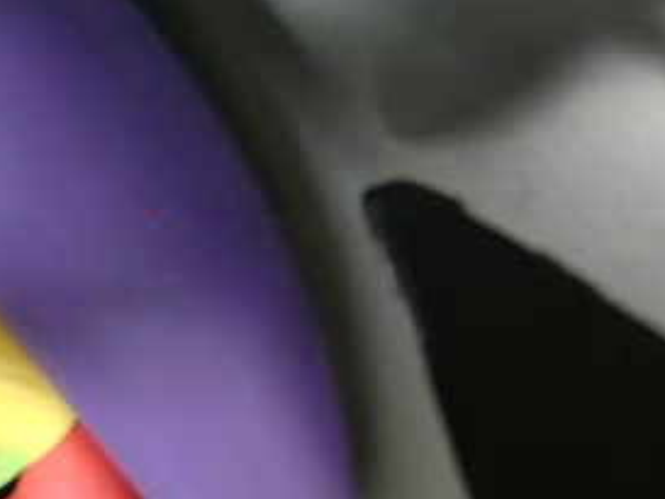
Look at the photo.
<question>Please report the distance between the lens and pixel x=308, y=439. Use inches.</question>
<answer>5.7 inches, roughly.</answer>
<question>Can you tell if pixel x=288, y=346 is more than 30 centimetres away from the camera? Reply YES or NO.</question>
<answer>NO</answer>
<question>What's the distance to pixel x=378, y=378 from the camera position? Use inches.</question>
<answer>Looks like 6.5 inches.</answer>
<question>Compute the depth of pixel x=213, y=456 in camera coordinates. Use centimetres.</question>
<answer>Close to 14.1 centimetres.</answer>
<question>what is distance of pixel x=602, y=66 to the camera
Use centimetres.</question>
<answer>Close to 12.8 centimetres.</answer>
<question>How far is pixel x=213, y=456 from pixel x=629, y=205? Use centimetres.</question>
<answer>Around 6.6 centimetres, point to point.</answer>
